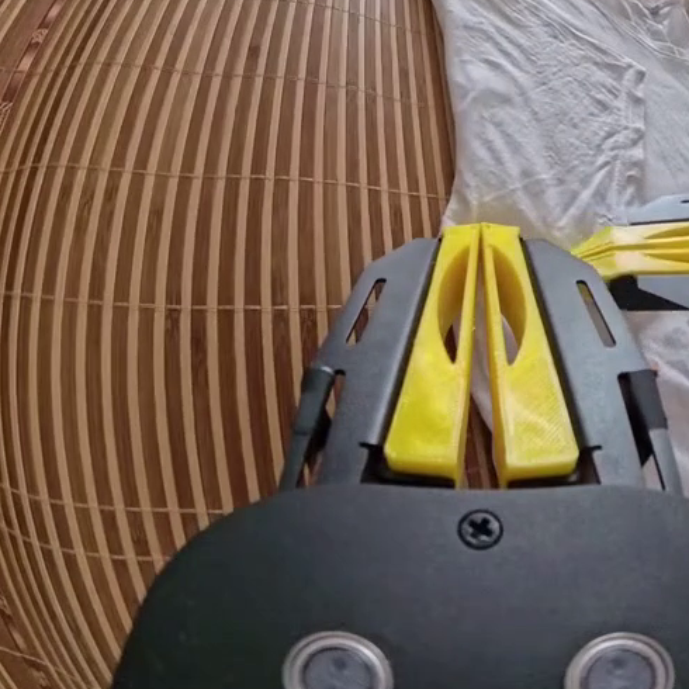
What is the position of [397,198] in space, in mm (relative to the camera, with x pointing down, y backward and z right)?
(-85, -224, 29)

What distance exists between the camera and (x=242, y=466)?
0.649ft

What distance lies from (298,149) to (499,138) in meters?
0.137

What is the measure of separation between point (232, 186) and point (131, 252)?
66 millimetres

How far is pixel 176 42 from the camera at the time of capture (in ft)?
0.691

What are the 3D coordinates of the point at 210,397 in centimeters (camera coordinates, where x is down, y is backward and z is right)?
(2.8, -19.9, -6.6)

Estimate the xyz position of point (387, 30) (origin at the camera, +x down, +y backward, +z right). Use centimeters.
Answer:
(-22.8, -23.5, 1.7)

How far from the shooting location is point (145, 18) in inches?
8.16

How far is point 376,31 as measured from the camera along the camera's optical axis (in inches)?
9.16

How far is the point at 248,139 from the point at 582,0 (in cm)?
39.4

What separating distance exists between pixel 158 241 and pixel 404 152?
0.154 meters

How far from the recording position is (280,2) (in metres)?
0.223

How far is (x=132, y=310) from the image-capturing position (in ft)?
0.645

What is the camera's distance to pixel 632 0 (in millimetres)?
269

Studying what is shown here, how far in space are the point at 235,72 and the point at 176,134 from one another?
0.057 m

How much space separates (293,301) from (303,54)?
0.542 ft

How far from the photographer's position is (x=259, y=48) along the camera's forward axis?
21.9 centimetres

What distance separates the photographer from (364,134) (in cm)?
22.4
